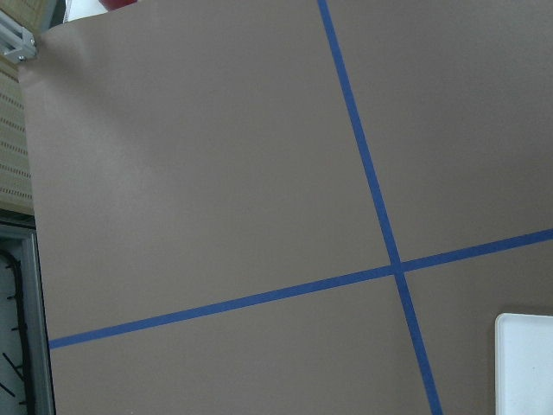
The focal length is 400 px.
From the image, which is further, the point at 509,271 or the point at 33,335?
the point at 33,335

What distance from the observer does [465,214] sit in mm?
404

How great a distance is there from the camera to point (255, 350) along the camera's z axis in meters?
0.417

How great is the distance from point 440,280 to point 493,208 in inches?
3.54

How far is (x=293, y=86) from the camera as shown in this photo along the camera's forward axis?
46.1cm

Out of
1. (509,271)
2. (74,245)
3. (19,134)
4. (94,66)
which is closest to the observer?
(509,271)

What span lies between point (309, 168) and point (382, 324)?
179 millimetres

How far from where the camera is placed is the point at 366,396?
0.391m

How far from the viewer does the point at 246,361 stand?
0.416 m

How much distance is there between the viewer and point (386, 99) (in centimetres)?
43.9

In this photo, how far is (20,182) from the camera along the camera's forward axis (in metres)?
1.187

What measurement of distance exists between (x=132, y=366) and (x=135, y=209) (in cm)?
17.3

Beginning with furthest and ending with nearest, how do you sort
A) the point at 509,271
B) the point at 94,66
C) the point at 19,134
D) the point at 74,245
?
the point at 19,134 → the point at 94,66 → the point at 74,245 → the point at 509,271

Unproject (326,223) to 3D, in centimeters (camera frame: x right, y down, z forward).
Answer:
(5.2, 1.4, 42.7)

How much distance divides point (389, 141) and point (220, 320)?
0.263 meters

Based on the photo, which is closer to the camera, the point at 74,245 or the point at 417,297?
the point at 417,297

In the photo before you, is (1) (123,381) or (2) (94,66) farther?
(2) (94,66)

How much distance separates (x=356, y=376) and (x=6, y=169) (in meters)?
1.165

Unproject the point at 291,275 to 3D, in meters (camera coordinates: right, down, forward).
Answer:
(0.015, 0.069, 0.424)

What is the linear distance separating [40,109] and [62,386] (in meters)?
0.340

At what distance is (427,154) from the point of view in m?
0.422

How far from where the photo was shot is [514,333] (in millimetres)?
376

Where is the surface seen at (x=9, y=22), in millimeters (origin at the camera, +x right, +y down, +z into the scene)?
(-332, -233, 495)
